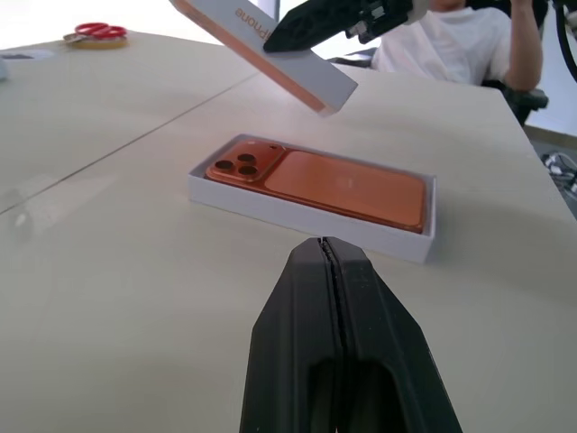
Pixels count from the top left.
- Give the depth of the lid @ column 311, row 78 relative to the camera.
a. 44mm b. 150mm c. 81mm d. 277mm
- d. 277mm
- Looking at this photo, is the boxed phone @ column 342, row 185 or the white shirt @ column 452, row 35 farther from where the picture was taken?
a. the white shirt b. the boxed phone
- a. the white shirt
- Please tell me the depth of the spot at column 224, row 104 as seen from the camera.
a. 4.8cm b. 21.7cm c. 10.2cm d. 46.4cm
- d. 46.4cm
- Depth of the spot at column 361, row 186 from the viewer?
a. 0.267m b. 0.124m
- a. 0.267m
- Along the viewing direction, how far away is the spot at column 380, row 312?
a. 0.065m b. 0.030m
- a. 0.065m
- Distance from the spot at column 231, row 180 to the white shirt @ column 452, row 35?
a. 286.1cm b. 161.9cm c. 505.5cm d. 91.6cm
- d. 91.6cm
